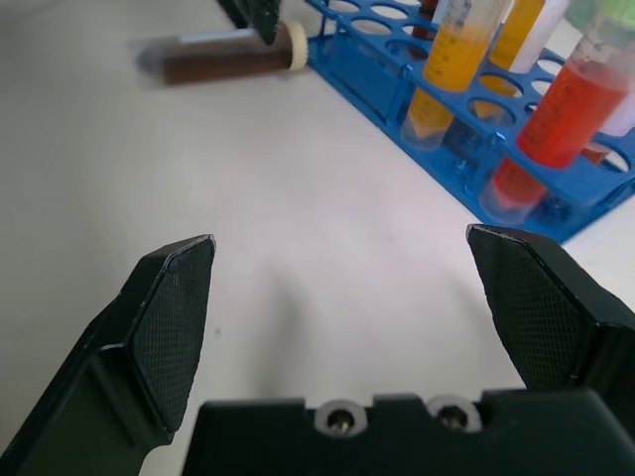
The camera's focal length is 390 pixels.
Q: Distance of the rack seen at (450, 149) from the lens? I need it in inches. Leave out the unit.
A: 9.8
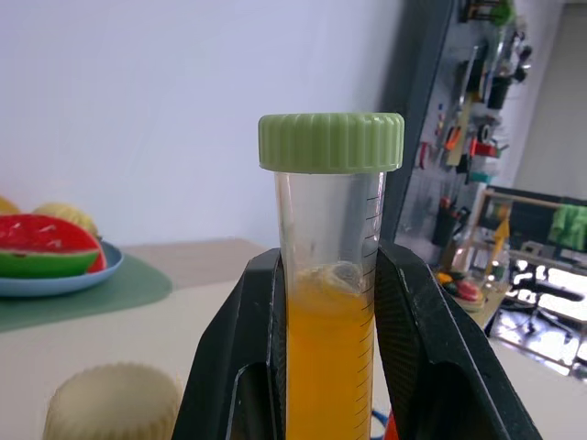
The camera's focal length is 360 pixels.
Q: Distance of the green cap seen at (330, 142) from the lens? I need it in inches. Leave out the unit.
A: 2.8
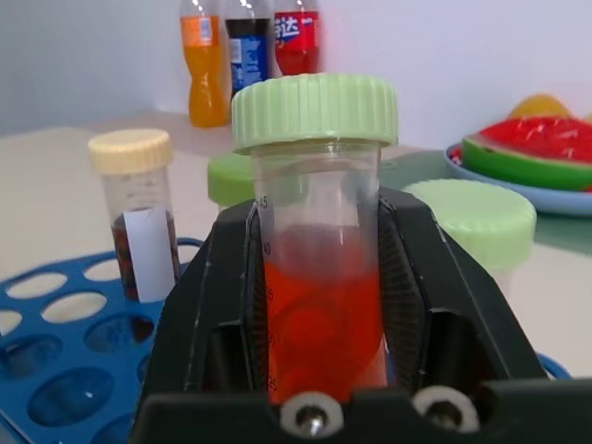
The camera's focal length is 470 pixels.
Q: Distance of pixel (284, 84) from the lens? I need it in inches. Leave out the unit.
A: 3.2
